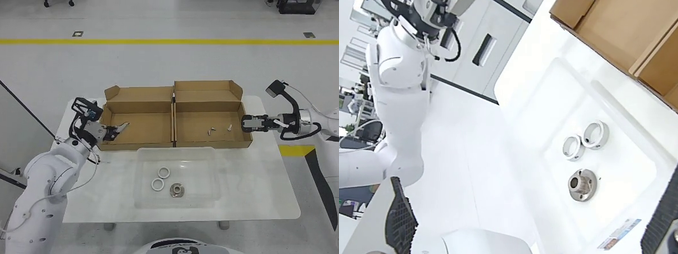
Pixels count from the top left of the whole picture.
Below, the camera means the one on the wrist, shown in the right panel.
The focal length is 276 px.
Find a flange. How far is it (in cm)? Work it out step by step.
Pixel: (581, 182)
Edge pixels: (568, 188), (597, 183)
Apparent size = √((597 - 568)² + (188 - 183)²) = 29 px
Actual size ≈ 4.9 cm
Depth = focal length × actual size / apparent size = 276 × 4.9 / 29 = 46.6 cm
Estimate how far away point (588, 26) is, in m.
0.568
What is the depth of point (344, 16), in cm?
557.0
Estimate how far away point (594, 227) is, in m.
0.432
